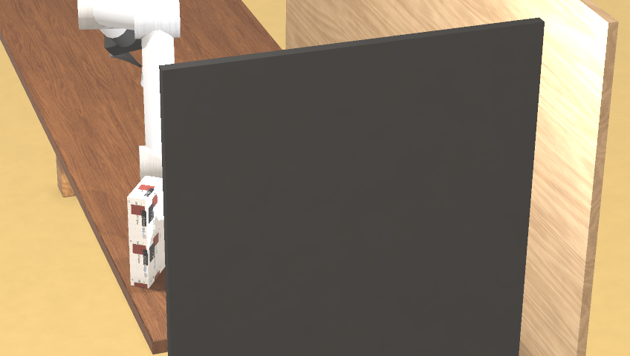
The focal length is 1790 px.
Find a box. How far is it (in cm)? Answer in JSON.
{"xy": [146, 231], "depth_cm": 326.1}
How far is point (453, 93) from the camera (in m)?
2.932
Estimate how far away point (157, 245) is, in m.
3.330
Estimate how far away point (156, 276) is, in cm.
334.8
